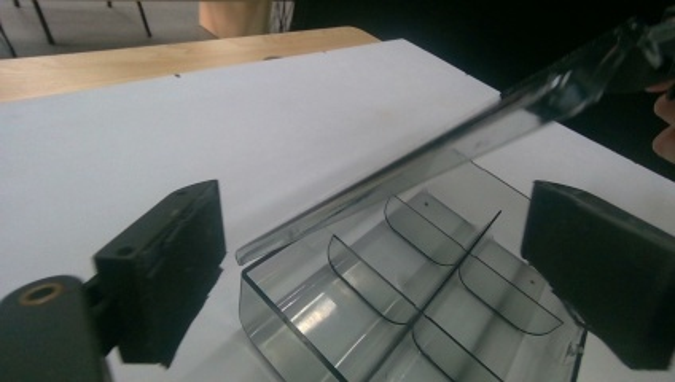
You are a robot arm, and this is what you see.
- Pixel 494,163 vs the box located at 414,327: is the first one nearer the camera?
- no
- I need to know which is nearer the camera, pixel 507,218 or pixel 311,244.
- pixel 311,244
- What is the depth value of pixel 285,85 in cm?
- 35.8 cm
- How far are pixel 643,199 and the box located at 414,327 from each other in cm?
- 35.0 cm
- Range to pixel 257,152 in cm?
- 26.8 cm
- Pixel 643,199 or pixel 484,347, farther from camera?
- pixel 643,199
